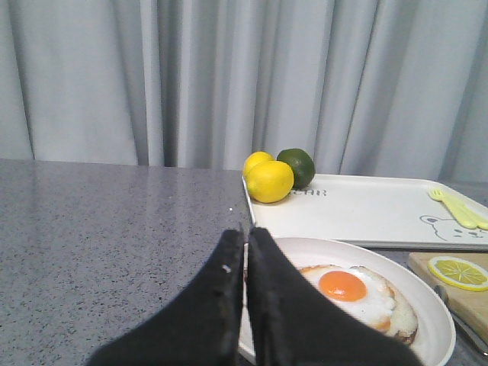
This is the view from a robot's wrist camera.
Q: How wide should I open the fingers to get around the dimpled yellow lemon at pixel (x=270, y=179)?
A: 74 mm
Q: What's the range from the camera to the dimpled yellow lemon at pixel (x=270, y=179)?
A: 550 mm
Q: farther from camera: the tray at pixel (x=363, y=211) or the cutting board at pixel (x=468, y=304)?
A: The tray
